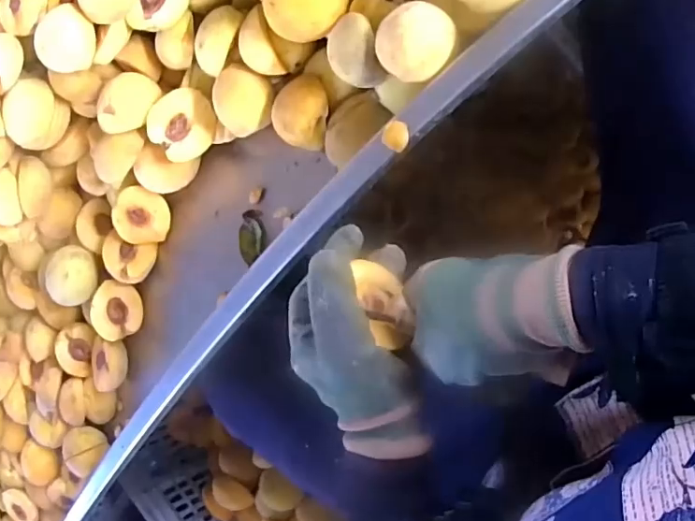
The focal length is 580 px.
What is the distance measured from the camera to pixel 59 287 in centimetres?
56.3

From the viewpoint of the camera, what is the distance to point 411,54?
36.8 cm

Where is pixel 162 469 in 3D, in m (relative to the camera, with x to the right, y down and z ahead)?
(-0.331, 0.338, 0.897)

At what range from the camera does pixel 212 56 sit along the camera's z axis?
1.485 ft

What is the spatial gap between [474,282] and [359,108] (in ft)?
0.640

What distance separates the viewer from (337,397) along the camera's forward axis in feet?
1.139

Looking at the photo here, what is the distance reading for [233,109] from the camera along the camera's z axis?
1.527ft

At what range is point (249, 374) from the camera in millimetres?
493

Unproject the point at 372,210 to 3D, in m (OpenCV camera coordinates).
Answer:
(0.033, -0.068, 0.786)

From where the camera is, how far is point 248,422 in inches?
19.68

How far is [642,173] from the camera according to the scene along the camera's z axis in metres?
0.367

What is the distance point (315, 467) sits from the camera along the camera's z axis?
18.38 inches

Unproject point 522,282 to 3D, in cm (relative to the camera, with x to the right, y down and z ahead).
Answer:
(8.8, 1.1, 28.0)
